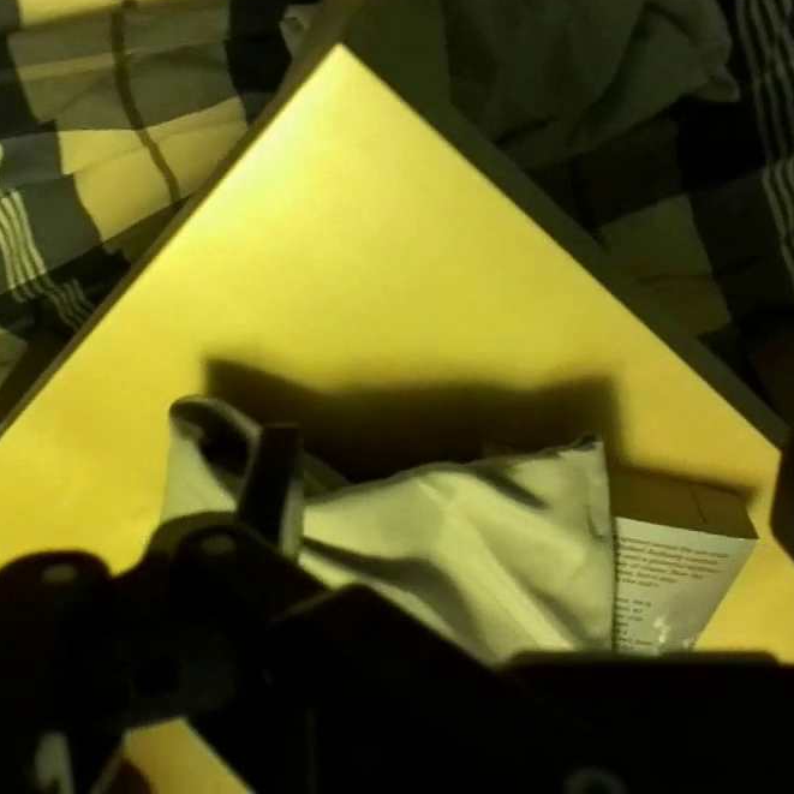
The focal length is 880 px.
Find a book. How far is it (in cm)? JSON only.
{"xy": [675, 579], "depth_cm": 32.8}
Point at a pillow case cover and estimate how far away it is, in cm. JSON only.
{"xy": [483, 543], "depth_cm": 31.4}
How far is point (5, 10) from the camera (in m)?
0.633
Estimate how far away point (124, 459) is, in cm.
35.6
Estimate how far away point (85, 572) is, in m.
0.108
